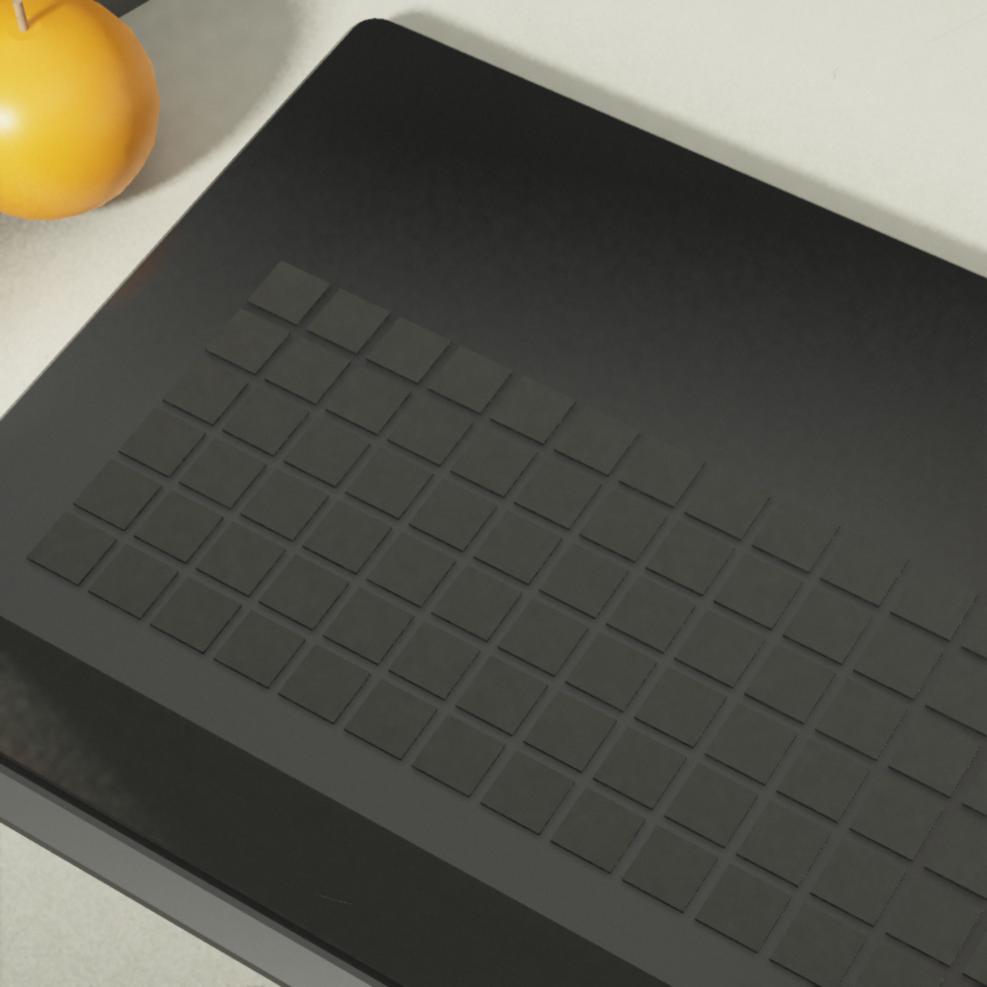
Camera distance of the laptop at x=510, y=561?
About 65.1 cm
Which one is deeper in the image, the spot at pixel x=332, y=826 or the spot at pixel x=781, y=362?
The spot at pixel x=781, y=362
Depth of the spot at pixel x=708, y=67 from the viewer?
About 76.2 cm
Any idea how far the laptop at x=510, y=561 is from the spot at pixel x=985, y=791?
About 12.7 cm
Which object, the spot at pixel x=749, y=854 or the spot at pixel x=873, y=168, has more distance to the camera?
The spot at pixel x=873, y=168
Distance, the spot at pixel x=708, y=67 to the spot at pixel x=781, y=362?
About 11.9 cm
